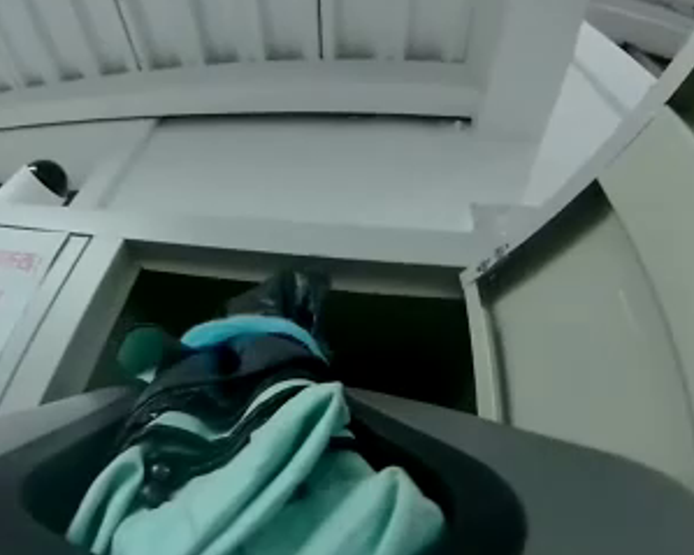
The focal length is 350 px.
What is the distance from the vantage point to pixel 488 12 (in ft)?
2.785

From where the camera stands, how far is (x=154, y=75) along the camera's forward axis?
1.036 m

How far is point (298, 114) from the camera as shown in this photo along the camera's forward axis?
3.576 feet

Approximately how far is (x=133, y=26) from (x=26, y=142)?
71.9 centimetres

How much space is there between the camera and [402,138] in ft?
3.388

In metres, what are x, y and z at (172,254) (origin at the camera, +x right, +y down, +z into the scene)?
(-0.124, -0.014, 0.231)

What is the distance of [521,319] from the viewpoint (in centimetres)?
20.1

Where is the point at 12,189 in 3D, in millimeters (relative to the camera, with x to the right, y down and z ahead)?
(-374, -88, 273)

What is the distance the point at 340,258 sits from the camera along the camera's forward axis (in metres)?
0.225

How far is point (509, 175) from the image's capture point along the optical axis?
95.4 centimetres

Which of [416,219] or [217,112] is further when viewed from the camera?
[217,112]

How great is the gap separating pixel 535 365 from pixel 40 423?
0.679ft

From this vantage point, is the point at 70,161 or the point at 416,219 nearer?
the point at 416,219

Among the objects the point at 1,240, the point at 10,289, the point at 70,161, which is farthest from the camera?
the point at 70,161

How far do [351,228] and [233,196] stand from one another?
0.717m

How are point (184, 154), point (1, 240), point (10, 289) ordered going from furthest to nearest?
1. point (184, 154)
2. point (1, 240)
3. point (10, 289)

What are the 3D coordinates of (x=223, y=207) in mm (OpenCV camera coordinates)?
(-309, -174, 838)

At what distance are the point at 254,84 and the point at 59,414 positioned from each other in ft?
3.799

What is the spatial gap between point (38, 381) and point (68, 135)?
4.544 ft

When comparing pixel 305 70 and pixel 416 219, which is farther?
pixel 305 70

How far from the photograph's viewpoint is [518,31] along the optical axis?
2.581 ft

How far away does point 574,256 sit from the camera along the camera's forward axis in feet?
0.571

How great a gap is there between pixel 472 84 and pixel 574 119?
1.414ft
